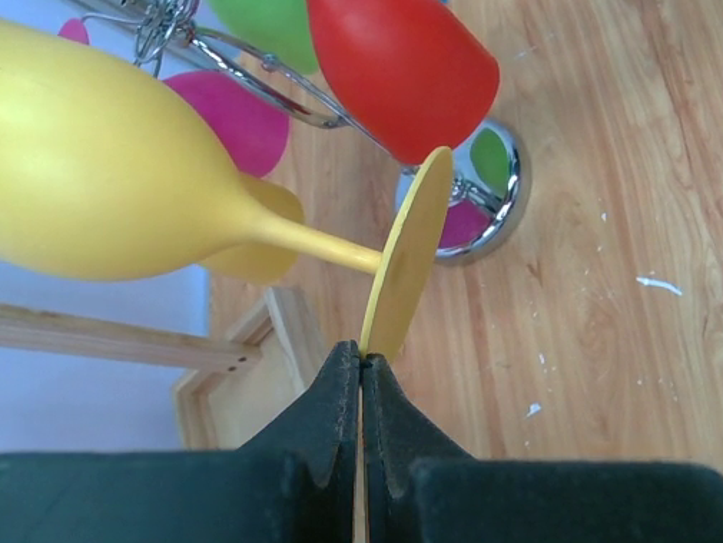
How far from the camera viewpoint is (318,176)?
713 millimetres

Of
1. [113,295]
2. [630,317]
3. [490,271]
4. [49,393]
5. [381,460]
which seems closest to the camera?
[381,460]

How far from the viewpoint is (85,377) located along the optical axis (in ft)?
2.308

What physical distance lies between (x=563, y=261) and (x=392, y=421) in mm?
410

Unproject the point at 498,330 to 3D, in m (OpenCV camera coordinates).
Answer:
(0.122, 0.052, 0.496)

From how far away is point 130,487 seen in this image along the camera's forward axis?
32mm

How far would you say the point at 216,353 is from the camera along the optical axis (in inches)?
26.17

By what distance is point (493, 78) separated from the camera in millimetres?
319

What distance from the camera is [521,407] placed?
46.5 centimetres

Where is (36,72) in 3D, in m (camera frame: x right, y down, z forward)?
(-0.095, -0.058, 0.164)

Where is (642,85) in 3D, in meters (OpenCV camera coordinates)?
(0.228, -0.151, 0.455)

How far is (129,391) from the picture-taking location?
74.1 centimetres

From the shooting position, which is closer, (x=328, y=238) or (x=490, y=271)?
(x=328, y=238)

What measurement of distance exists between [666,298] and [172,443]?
25.22 inches

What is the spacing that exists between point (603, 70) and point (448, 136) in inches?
9.53

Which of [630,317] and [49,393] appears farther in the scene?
[49,393]

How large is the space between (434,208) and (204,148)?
74 millimetres

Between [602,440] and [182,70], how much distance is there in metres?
0.889

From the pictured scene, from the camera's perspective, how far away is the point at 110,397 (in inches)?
28.37

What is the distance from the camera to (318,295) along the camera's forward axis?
0.666 metres

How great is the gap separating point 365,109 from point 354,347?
20.5 centimetres

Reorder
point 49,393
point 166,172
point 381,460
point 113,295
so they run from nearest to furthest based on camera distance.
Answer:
point 381,460 < point 166,172 < point 49,393 < point 113,295
